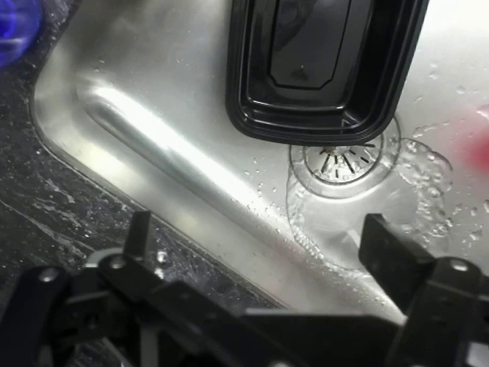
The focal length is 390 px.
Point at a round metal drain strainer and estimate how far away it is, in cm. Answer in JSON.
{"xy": [337, 170], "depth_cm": 41.8}
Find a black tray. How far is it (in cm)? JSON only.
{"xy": [325, 38], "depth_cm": 36.2}
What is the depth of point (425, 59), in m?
0.370
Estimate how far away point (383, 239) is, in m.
0.144
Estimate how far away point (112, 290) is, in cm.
10.8
